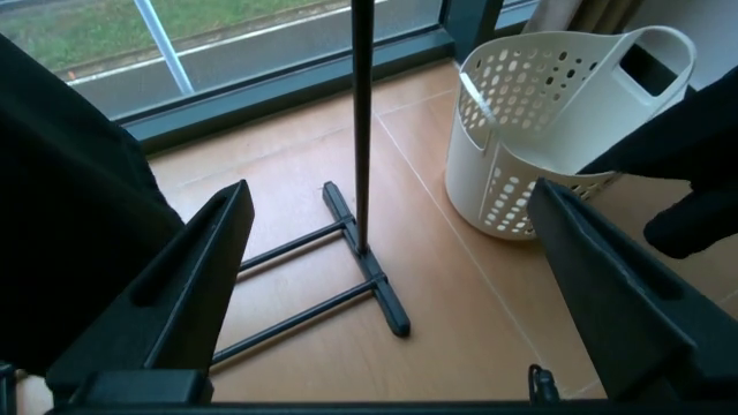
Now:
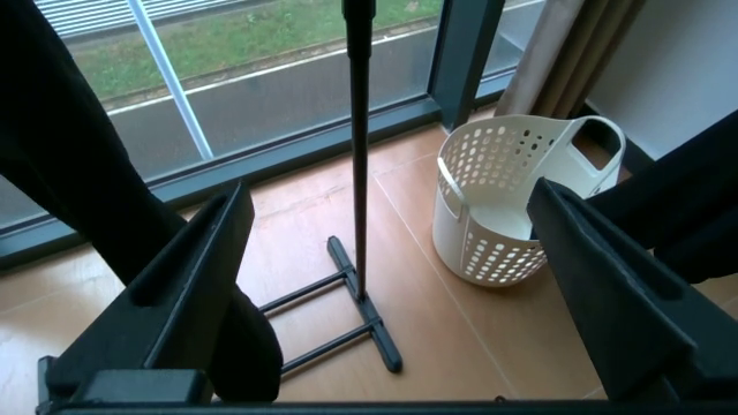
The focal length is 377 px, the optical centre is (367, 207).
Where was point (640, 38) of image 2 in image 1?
out of view
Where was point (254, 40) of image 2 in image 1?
out of view
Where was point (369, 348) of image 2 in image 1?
[371, 308]
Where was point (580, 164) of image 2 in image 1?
[630, 91]
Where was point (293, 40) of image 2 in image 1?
out of view
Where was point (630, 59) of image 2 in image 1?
out of view
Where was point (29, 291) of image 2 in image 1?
out of view
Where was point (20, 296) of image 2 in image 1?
out of view
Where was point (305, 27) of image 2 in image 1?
out of view
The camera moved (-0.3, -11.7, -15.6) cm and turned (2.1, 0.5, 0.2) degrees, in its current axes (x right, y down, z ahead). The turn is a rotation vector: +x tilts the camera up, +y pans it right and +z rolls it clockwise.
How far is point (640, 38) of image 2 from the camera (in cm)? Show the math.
Same point in image 1: out of view, so can't triangulate
Depth ≈ 113.3 cm
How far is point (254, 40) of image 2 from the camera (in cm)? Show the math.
Same point in image 1: out of view, so can't triangulate
Depth ≈ 97.7 cm
